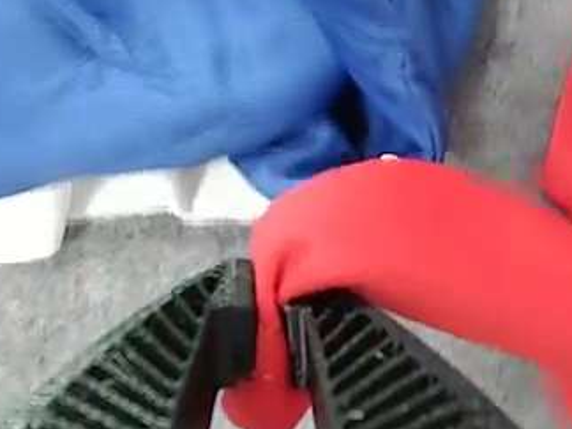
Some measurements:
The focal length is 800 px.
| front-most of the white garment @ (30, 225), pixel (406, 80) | pixel (406, 80) |
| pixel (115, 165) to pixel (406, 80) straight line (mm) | 73 |
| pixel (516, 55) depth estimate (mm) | 215 |
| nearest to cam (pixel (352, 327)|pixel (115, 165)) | pixel (352, 327) |
